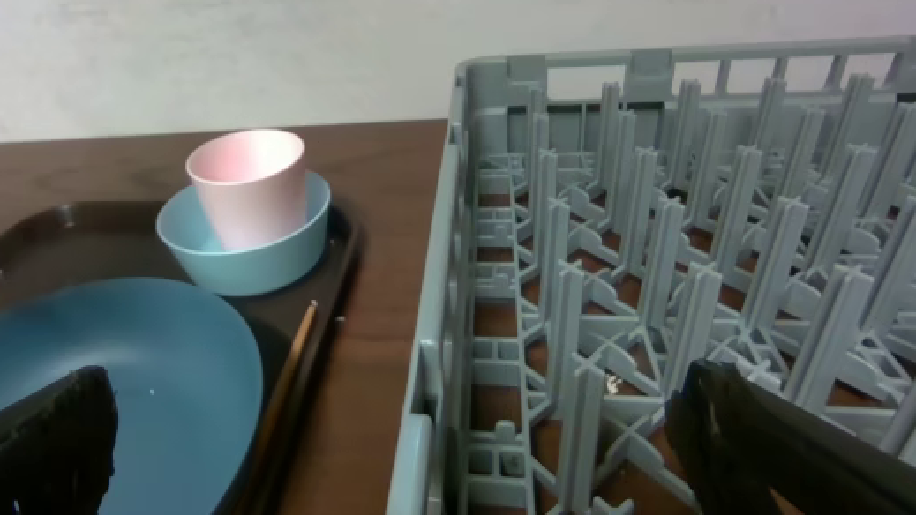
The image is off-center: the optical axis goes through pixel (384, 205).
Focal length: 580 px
If the gripper had to move its fingertip point to the pink cup, what x, y, z displacement in cm along the camera axes (x right, y down, z forward) would that be?
(-9.4, -6.3, 29.6)

